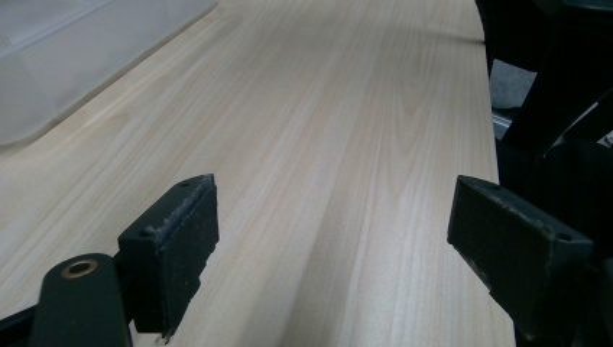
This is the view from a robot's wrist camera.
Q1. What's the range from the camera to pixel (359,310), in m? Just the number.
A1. 0.144

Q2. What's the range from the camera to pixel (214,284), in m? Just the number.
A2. 0.139

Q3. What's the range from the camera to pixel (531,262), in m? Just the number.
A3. 0.066

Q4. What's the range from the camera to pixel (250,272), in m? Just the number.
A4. 0.145

